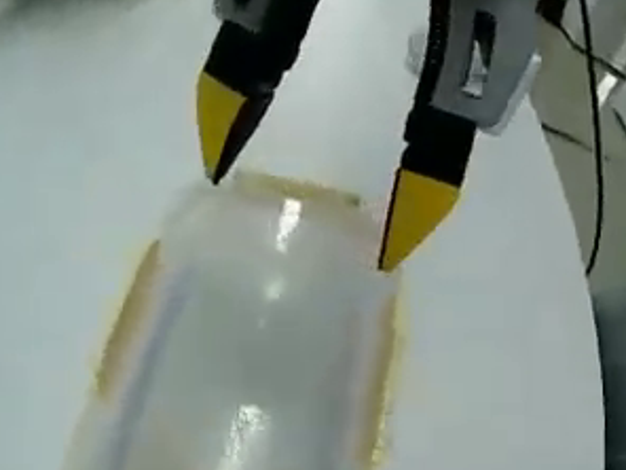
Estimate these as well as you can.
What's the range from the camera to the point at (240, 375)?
~23cm
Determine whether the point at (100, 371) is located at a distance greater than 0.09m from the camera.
Yes
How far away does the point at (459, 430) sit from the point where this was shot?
~23cm
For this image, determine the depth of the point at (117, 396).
~21cm
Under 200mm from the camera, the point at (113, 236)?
No
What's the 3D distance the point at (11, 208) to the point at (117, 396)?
~16cm
